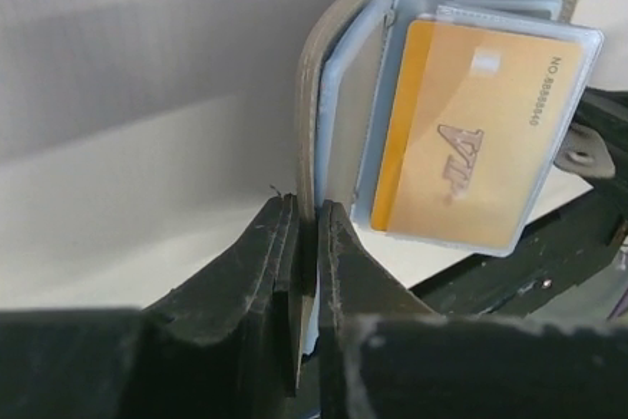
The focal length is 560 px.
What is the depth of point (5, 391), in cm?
3.2
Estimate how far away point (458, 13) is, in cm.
17.3
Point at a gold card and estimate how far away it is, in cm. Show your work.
Location: (483, 96)
Opposite edges: (391, 118), (550, 150)
Span in pixels = sqrt((550 - 391)**2 + (150 - 118)**2) = 162 px
True span ~ 5.7 cm
Distance from the camera = focal length * true span / span in pixels = 560 * 5.7 / 162 = 19.7 cm
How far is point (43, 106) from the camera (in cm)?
14.5
